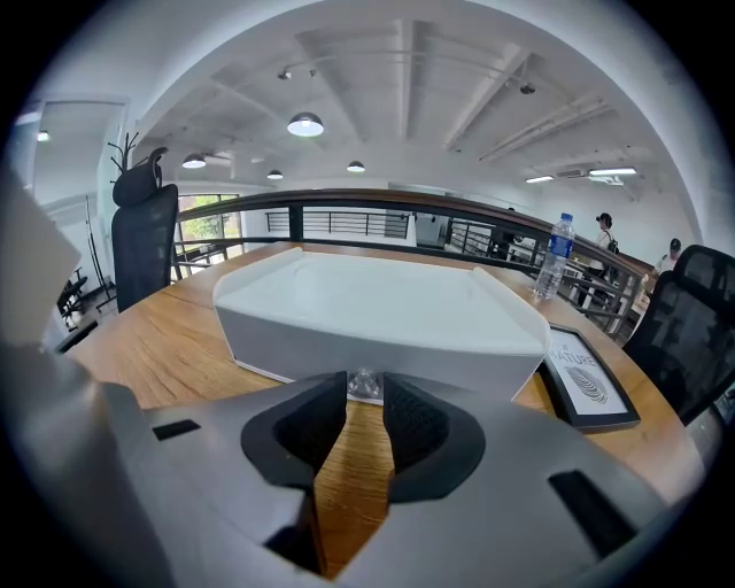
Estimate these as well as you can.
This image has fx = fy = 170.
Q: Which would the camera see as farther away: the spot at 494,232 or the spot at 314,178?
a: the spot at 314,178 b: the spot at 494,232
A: a: the spot at 314,178
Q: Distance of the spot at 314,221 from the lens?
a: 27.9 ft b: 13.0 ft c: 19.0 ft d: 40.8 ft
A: c: 19.0 ft
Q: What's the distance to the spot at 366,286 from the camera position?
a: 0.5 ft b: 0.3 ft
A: a: 0.5 ft
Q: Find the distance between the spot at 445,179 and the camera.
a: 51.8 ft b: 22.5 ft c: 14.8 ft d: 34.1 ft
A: c: 14.8 ft
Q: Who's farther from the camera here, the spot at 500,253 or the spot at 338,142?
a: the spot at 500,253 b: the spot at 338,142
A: b: the spot at 338,142
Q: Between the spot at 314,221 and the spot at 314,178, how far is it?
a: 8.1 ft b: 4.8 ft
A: b: 4.8 ft
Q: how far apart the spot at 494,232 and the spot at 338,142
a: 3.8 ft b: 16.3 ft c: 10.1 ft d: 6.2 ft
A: b: 16.3 ft
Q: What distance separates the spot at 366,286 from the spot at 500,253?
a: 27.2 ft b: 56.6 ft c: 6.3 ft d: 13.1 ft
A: d: 13.1 ft
